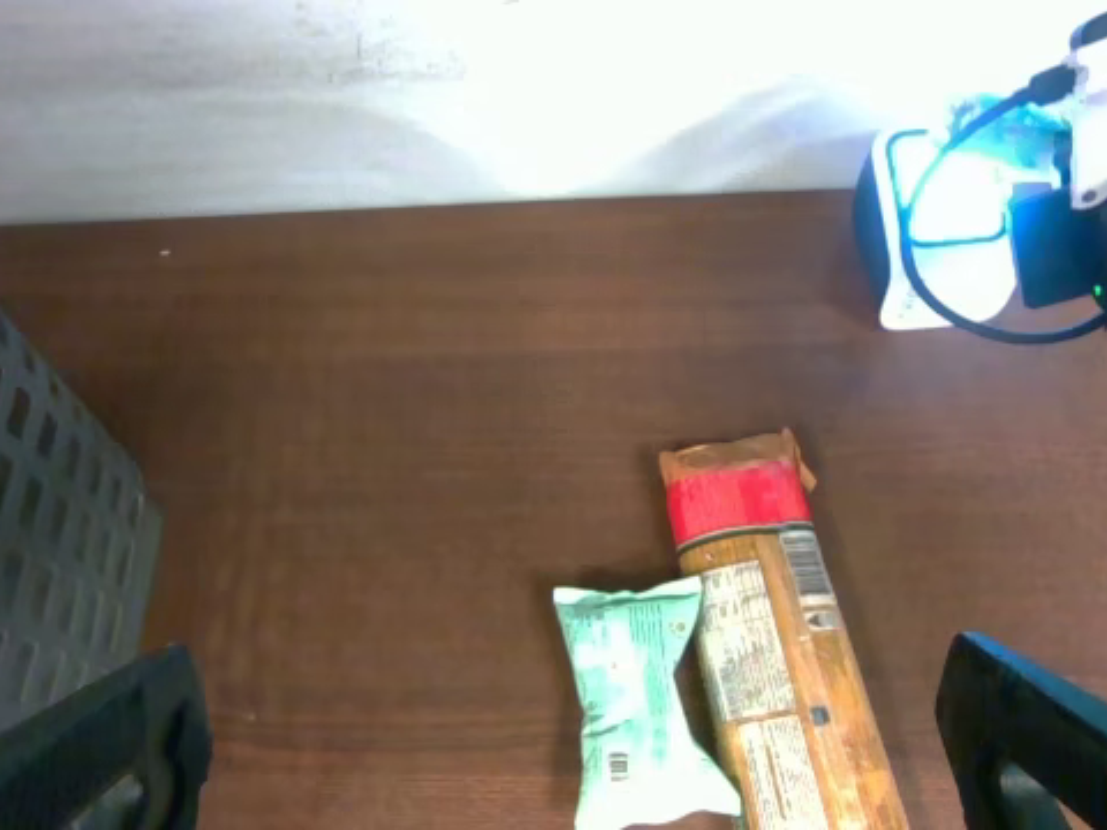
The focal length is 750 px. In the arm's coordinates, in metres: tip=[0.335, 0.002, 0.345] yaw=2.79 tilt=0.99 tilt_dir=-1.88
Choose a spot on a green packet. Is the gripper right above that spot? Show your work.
Green packet: at (653, 780)
Going straight down, the gripper lands at: (611, 812)
Offset right in the image ≈ 0.023 m
Offset up in the image ≈ 0.014 m
Image right, in the arm's axes = (cos(yaw), sin(yaw)) = (cos(2.79), sin(2.79)) = (-0.939, 0.344)
Image up, in the arm's axes = (-sin(yaw), cos(yaw)) = (-0.344, -0.939)
Move = offset right × image right + offset up × image up = 0.023 × (-0.939, 0.344) + 0.014 × (-0.344, -0.939) = (-0.026, -0.005) m
New position = tip + move = (0.335, 0.002) + (-0.026, -0.005) = (0.309, -0.003) m
Distance to move = √((-0.026)² + (-0.005)²) = 0.026 m
Lined up (within 0.02 m)? 0.026 ≥ 0.02, so no
